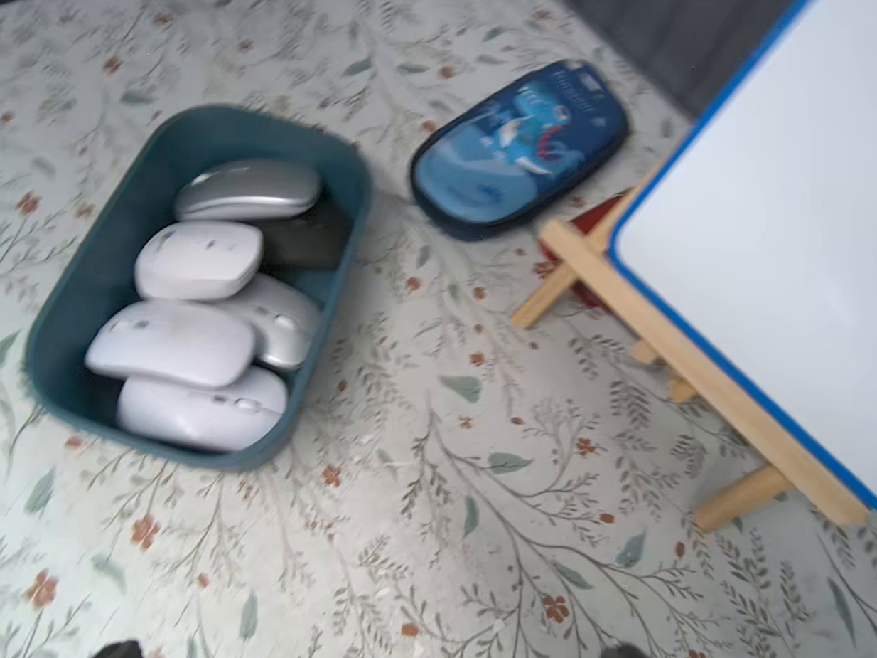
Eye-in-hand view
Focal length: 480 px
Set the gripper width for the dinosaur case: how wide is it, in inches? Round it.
4
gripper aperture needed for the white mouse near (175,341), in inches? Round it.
2
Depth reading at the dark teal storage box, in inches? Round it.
14
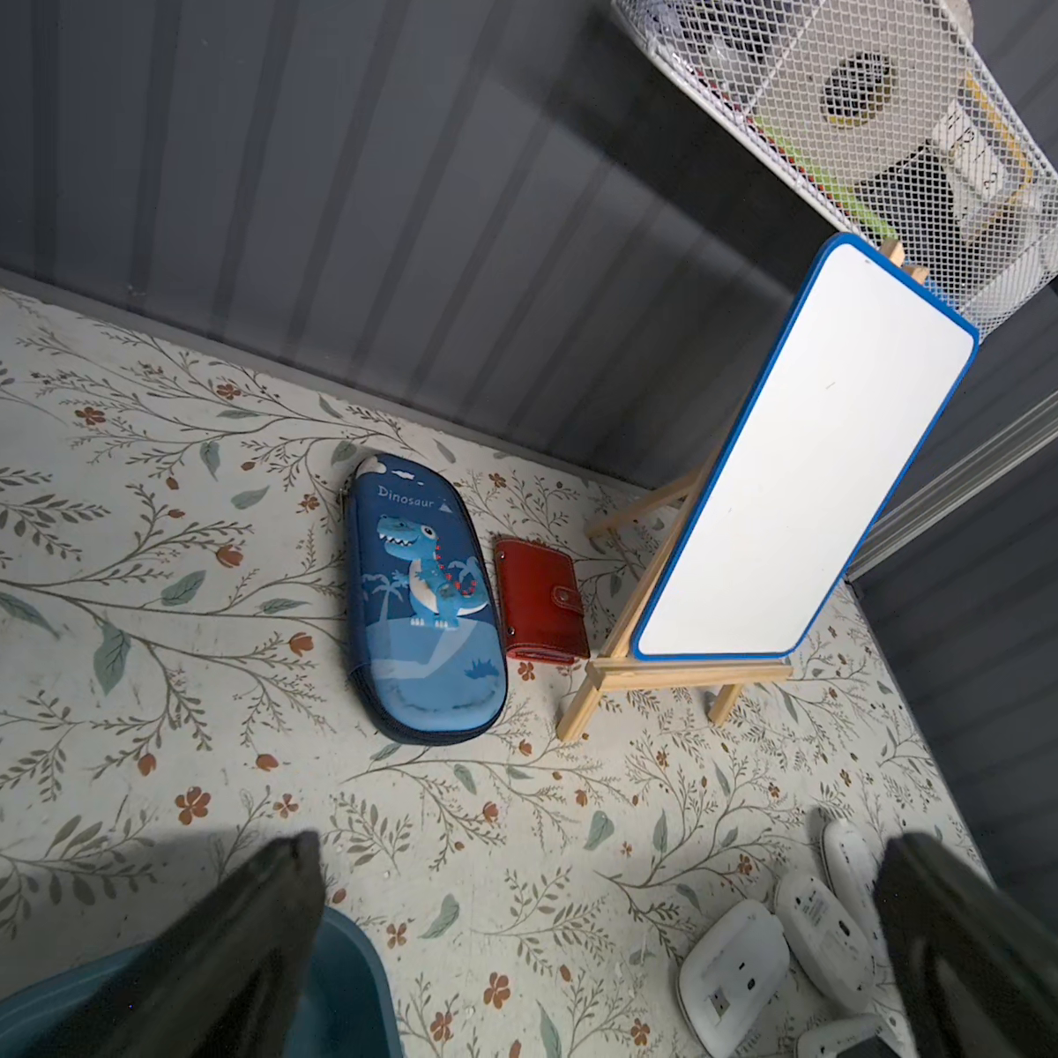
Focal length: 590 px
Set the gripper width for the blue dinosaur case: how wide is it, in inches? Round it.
4
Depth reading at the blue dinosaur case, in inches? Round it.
16
